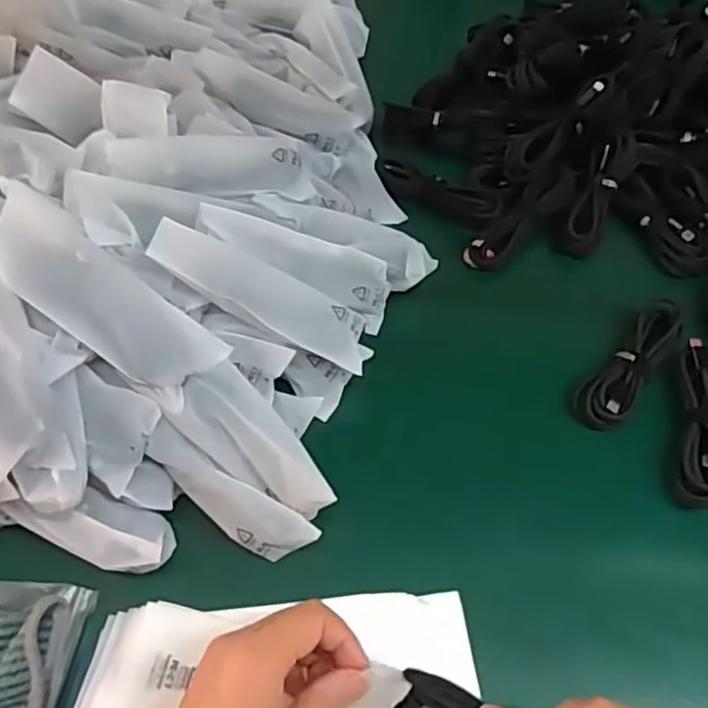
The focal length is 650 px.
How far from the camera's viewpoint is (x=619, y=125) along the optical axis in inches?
21.38

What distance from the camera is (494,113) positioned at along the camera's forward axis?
57.1 centimetres

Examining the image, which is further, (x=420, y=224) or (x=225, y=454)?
(x=420, y=224)

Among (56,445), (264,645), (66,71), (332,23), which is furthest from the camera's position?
(332,23)

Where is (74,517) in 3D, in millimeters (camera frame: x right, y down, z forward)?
(-166, 97, 382)

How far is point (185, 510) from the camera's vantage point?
0.41m

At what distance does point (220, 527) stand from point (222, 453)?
1.85 inches

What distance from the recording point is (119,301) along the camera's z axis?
1.271 feet

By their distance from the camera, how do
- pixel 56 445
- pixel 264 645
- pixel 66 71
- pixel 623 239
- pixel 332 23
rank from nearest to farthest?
pixel 264 645
pixel 56 445
pixel 66 71
pixel 623 239
pixel 332 23

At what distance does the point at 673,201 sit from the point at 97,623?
0.53 metres

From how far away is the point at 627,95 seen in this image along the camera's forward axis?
0.54 meters

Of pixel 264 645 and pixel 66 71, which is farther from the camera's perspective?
pixel 66 71

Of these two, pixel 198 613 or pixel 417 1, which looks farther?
pixel 417 1

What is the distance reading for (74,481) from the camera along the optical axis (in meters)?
0.37

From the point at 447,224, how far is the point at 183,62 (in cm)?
27.5

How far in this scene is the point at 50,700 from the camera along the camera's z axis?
0.35m

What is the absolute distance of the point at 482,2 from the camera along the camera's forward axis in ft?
2.99

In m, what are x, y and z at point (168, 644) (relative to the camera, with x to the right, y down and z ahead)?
(-0.104, 0.163, 0.359)

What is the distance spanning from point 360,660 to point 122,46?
0.54 meters

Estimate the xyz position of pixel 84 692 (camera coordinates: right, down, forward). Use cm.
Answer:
(-14.9, 18.7, 35.2)

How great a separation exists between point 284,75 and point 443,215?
0.705ft

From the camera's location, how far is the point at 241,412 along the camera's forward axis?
0.40 m

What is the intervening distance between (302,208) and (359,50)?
0.24 meters
